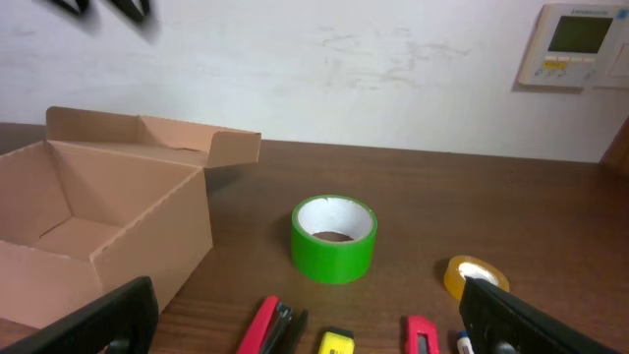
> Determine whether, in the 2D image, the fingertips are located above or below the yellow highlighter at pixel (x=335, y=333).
above
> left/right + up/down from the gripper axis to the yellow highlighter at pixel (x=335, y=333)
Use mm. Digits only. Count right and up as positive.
19, -151
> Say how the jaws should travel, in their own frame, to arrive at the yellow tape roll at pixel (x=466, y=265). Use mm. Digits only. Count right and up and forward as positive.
158, -148, 187
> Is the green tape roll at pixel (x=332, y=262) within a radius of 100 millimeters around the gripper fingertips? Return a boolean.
false
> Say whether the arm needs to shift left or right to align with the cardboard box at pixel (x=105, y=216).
left
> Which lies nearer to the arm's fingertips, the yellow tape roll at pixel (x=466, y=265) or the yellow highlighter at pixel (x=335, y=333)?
yellow highlighter
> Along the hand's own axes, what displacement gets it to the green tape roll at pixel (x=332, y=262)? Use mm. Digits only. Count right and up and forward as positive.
19, -129, 170
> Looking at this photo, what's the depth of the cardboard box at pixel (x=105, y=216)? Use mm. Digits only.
377
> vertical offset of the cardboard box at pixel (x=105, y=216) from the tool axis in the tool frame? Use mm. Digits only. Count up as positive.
-130
